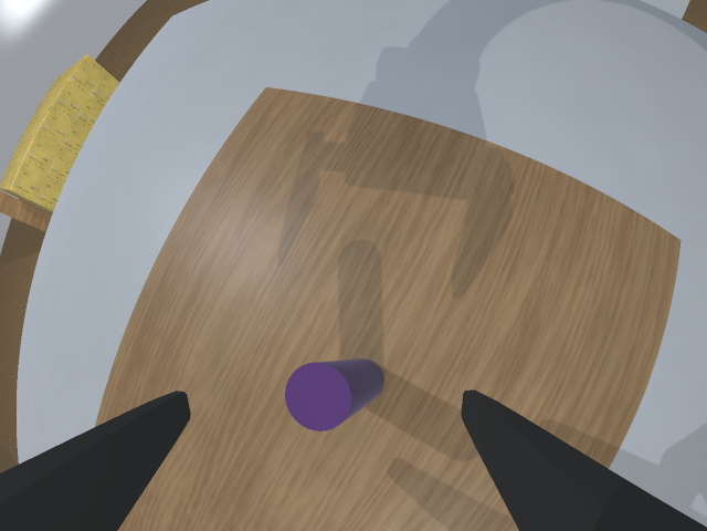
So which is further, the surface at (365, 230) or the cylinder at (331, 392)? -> The surface at (365, 230) is further away.
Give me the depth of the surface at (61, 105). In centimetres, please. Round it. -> Looks like 78 centimetres.
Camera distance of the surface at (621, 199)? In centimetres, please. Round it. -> Roughly 14 centimetres from the viewpoint.
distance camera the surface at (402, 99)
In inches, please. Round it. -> Looks like 8 inches.
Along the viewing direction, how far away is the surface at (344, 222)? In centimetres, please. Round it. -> It's about 19 centimetres away.
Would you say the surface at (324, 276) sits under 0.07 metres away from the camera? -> No.
